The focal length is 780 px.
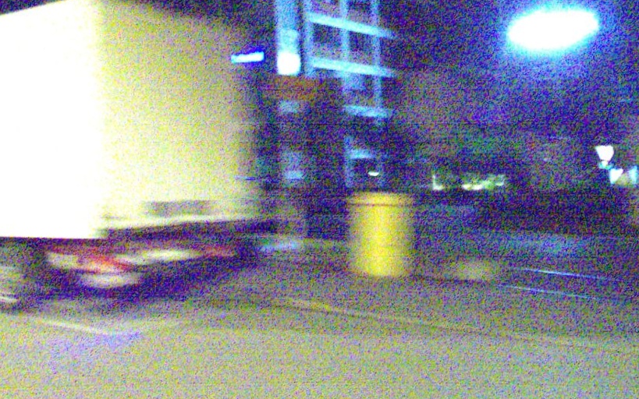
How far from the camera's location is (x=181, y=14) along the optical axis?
8036 millimetres

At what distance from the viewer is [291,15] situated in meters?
56.4

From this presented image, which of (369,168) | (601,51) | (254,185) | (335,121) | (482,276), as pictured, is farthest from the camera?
(369,168)

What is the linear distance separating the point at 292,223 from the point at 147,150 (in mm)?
3359

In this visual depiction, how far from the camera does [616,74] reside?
189ft

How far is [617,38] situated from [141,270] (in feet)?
188

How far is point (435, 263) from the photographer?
1031 centimetres

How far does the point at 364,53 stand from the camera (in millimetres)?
64162

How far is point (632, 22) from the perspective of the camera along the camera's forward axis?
181ft

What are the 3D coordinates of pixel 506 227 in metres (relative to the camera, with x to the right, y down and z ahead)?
(5.58, 0.79, 23.10)

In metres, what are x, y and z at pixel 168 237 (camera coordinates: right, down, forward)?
(-1.67, 0.40, 8.75)

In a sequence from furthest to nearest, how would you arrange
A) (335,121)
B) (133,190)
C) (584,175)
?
(335,121) > (584,175) > (133,190)

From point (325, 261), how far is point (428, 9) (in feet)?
216

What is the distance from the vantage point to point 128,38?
7.46 metres

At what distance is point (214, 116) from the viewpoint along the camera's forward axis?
844 cm

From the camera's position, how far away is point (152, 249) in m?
8.23

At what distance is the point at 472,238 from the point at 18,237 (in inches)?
544

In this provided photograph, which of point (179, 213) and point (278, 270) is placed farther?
point (278, 270)

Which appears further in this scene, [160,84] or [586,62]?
[586,62]

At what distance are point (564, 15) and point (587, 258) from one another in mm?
49853

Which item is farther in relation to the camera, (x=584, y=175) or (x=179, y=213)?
(x=584, y=175)

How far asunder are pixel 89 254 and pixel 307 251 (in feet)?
14.5

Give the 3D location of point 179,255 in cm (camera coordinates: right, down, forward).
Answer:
(-152, 59, 859)
